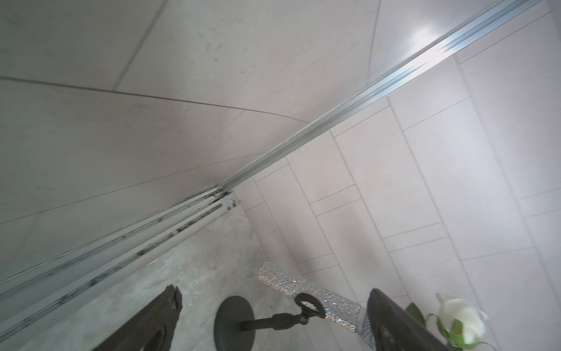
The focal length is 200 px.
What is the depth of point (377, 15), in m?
0.163
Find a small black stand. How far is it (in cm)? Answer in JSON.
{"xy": [236, 324], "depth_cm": 40.3}
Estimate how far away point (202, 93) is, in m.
0.130
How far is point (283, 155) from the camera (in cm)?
51.6
